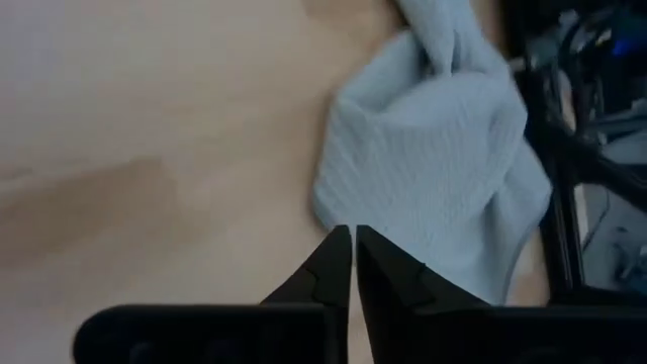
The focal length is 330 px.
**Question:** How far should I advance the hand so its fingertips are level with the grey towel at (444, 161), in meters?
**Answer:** 0.138 m.

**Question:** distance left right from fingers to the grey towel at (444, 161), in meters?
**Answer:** 0.077 m to the right.

